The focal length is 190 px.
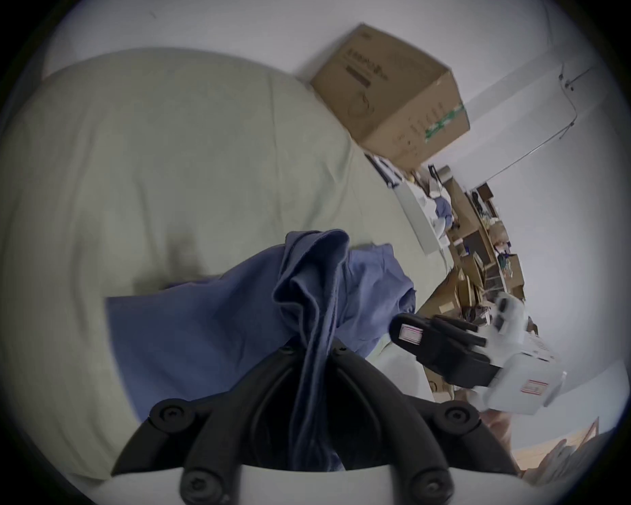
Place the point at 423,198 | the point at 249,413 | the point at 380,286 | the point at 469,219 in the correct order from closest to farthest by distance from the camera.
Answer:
the point at 249,413 < the point at 380,286 < the point at 423,198 < the point at 469,219

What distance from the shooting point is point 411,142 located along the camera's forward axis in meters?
0.741

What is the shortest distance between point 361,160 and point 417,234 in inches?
12.79

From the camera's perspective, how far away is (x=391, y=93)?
1.750 ft

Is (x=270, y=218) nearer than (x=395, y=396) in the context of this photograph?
No

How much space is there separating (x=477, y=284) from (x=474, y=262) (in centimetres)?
20.3

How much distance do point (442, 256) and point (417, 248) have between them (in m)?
0.281

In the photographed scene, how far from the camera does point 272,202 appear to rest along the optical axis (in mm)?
290

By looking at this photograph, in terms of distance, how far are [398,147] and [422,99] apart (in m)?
0.279

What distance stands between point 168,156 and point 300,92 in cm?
69.7

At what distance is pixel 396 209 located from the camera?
0.606 meters

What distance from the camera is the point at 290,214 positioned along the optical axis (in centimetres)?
30.2

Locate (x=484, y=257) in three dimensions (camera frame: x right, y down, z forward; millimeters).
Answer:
(2041, 57, 1743)

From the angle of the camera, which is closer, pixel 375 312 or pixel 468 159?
pixel 375 312

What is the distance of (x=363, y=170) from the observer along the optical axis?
0.570m

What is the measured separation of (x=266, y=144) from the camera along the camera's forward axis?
0.345 metres

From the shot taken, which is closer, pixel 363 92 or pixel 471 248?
pixel 363 92

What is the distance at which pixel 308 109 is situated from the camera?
567 mm

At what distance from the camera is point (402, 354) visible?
1.063 ft

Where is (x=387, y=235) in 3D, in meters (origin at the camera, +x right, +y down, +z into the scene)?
(0.189, -0.046, 0.480)

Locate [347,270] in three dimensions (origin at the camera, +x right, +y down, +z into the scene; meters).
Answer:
(0.048, 0.026, 0.281)

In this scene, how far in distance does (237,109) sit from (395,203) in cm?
56.4

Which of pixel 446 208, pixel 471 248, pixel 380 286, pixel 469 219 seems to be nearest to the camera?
pixel 380 286
